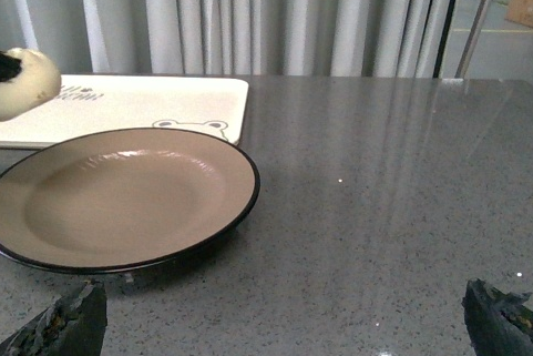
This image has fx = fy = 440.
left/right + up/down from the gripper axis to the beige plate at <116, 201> Left: 11.8 centimetres / down: 13.5 centimetres.
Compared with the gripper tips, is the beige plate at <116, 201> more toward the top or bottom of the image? Top.
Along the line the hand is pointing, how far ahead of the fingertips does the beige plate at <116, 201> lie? 26.3 centimetres.
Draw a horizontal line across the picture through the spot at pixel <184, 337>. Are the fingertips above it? Yes.
